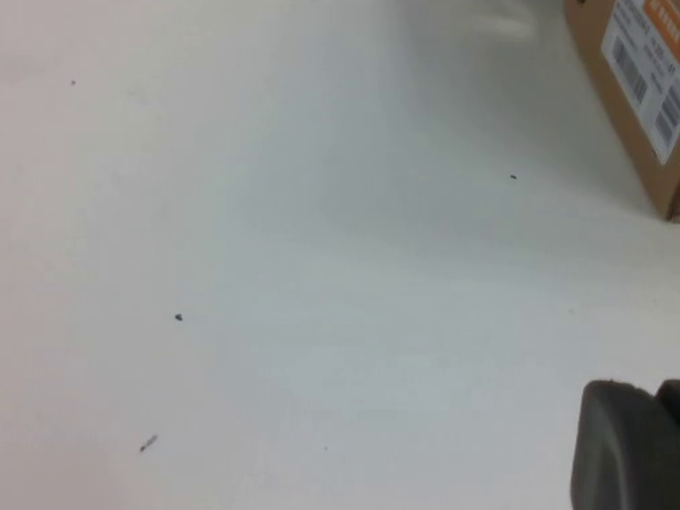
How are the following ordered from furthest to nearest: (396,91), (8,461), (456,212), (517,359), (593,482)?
(396,91) > (456,212) > (517,359) > (8,461) > (593,482)

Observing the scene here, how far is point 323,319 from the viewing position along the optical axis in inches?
11.16

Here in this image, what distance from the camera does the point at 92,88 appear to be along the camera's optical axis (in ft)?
1.223

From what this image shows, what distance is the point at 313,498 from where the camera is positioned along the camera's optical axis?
0.230 m

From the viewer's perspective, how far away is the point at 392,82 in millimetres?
413

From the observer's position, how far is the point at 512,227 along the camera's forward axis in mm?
337

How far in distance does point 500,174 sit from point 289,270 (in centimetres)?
11.9

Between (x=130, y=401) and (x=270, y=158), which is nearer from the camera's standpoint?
(x=130, y=401)

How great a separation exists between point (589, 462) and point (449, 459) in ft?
0.487

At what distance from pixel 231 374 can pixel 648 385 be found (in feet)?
0.469

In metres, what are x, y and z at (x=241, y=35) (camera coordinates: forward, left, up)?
(0.428, 0.052, 0.115)

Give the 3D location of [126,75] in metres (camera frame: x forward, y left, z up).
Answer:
(0.385, 0.100, 0.084)

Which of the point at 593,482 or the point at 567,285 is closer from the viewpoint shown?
the point at 593,482

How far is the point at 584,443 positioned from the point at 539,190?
262mm

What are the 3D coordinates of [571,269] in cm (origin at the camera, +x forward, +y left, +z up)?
(32.1, -9.1, -0.6)

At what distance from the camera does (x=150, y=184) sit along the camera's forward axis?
32.7 centimetres

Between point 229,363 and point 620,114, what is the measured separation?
9.47 inches

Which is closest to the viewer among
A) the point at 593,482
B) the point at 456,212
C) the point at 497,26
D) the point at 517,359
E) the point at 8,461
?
the point at 593,482

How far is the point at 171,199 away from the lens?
32.2 centimetres

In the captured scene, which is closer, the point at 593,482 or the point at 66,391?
the point at 593,482

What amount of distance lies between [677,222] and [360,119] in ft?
0.485

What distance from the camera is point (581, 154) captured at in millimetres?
384

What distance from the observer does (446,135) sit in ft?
1.254
